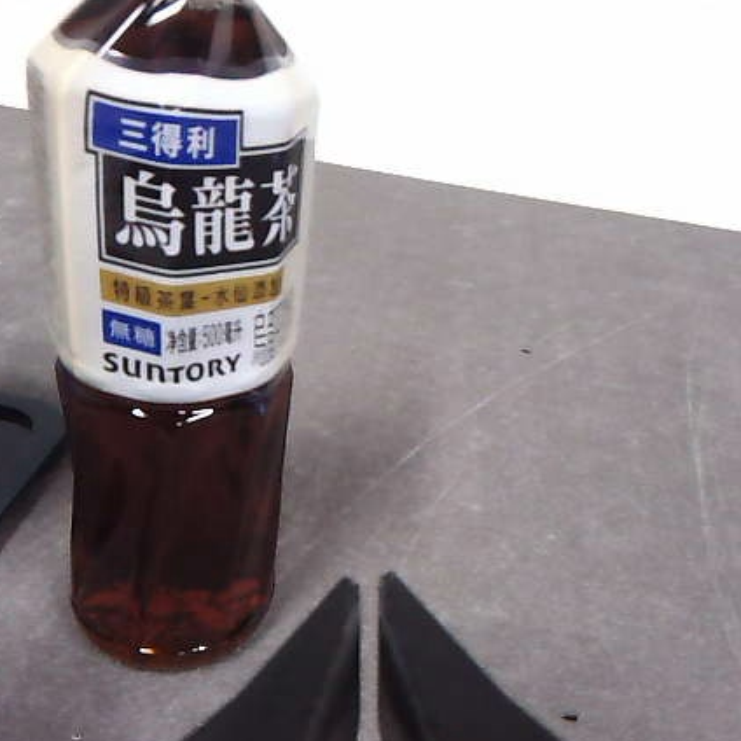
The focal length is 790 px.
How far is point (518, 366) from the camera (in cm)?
43.6
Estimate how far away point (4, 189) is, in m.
0.528
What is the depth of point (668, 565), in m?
0.318
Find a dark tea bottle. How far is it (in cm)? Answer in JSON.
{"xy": [173, 105], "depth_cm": 15.1}
